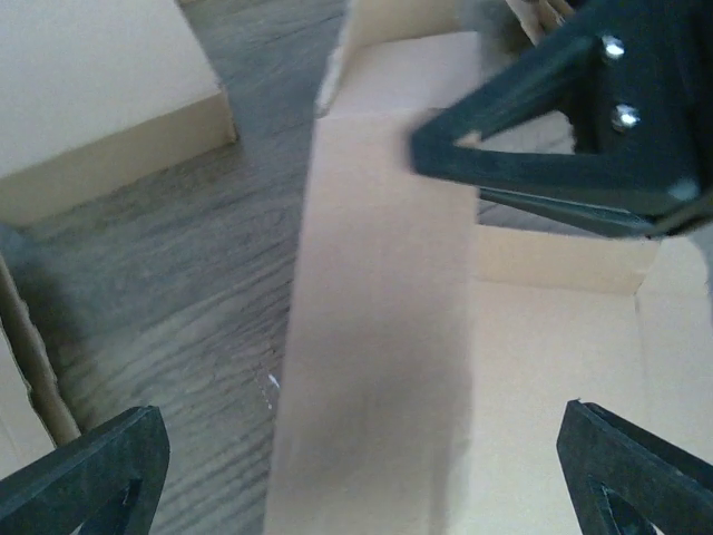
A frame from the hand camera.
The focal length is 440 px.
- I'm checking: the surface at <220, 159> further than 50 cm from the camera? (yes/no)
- No.
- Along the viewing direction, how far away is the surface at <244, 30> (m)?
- The camera is 0.394 m from the surface at <244, 30>.
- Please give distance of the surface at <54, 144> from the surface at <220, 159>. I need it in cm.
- About 11.4 cm apart.
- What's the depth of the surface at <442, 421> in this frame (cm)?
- 12.7 cm from the camera.
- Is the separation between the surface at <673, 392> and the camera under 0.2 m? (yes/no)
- No.
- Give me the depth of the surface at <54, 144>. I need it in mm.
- Estimated at 281 mm.
